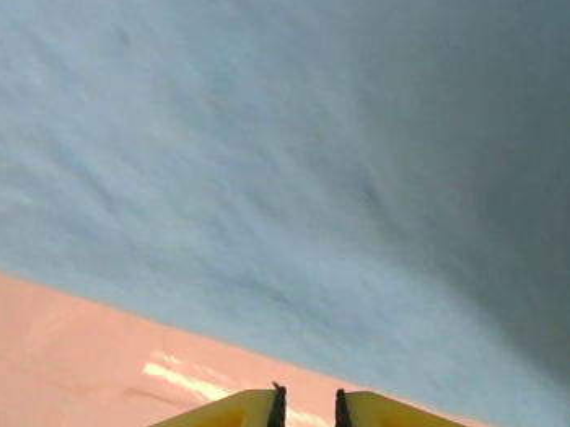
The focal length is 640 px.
How far does the spot at (329, 422) sit from the spot at (217, 243)?
A) 0.084 m
B) 0.049 m
C) 0.143 m
D) 0.243 m
B) 0.049 m
hey which is further back, the spot at (561, 349) or the spot at (217, 243)
A) the spot at (561, 349)
B) the spot at (217, 243)
B) the spot at (217, 243)
What's the camera depth reading for the spot at (127, 126)?
A) 0.148 m
B) 1.372 m
C) 0.654 m
D) 0.311 m
A) 0.148 m
farther from camera: the spot at (254, 90) or the spot at (52, 92)?
A) the spot at (52, 92)
B) the spot at (254, 90)
A) the spot at (52, 92)
what depth is the spot at (171, 85) at
A) 0.066 m
B) 0.285 m
C) 0.031 m
D) 0.137 m
D) 0.137 m
Estimate the camera's range to the spot at (329, 422).
A) 0.580 m
B) 0.150 m
C) 0.295 m
B) 0.150 m
